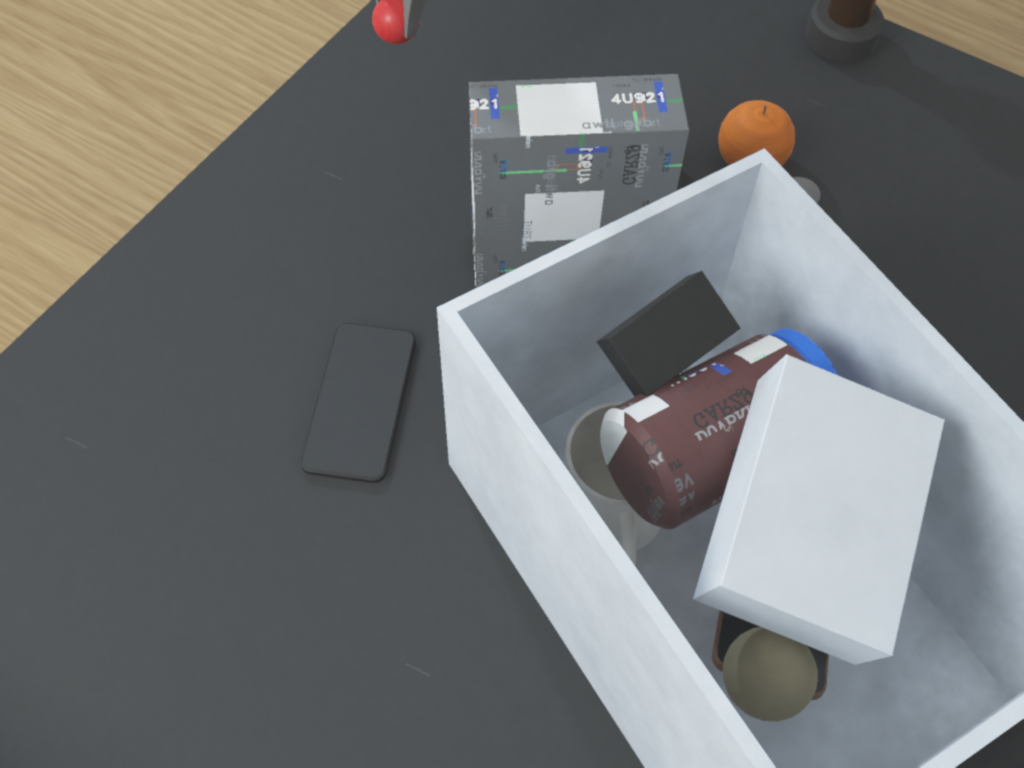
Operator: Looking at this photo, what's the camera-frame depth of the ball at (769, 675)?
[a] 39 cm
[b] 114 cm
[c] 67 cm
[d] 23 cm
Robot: [c]
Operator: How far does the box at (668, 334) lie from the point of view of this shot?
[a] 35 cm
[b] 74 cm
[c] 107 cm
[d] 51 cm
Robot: [b]
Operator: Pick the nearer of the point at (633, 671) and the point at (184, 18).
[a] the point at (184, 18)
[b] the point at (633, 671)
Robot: [b]
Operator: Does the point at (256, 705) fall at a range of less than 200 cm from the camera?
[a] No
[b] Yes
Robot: [b]
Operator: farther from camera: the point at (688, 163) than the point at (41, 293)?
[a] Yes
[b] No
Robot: [b]
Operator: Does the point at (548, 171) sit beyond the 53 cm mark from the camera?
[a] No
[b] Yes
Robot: [b]
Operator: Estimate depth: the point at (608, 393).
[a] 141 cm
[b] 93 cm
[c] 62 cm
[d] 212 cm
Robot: [b]
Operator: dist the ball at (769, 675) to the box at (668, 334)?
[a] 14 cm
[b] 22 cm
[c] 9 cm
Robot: [b]
